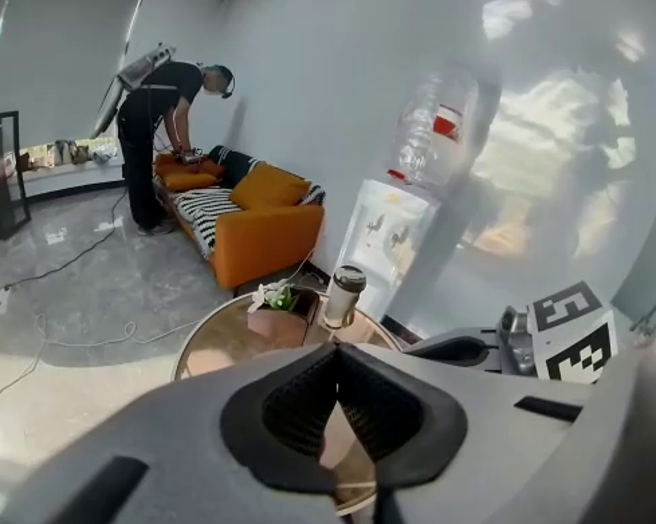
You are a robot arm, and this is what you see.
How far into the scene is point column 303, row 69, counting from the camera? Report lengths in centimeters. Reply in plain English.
102.9 cm.
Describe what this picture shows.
Beyond a gripper's black jaws, a room with a grey floor holds a water dispenser, a small table with a cup and a plant on it, and a person in dark clothes bending over an orange couch.
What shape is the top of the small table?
The tabletop is round.
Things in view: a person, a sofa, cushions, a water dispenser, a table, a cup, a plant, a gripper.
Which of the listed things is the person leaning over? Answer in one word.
Sofa
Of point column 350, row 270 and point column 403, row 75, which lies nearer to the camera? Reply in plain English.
Should be point column 350, row 270.
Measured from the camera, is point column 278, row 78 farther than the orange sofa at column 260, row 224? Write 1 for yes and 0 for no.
1
